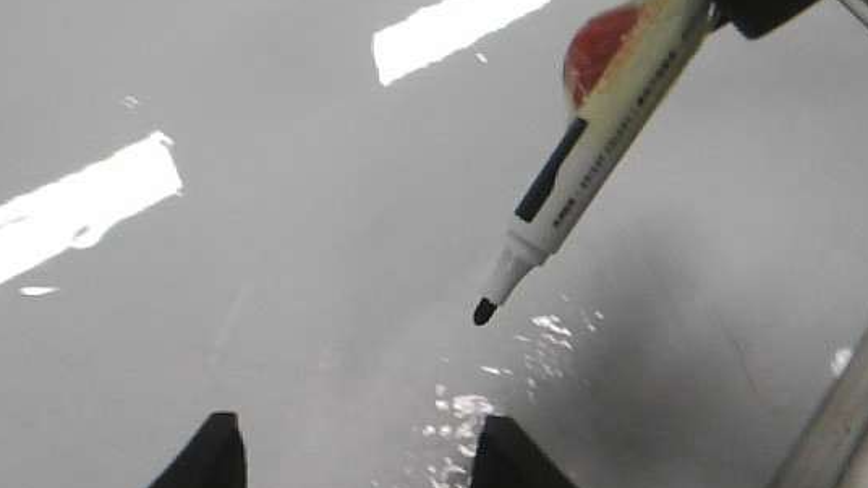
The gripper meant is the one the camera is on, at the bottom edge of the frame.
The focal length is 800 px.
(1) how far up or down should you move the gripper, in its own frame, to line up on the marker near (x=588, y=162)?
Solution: Up: 1 in.
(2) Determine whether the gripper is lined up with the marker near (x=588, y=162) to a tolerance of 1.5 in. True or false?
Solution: False
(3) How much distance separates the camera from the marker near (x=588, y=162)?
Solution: Roughly 8 in.
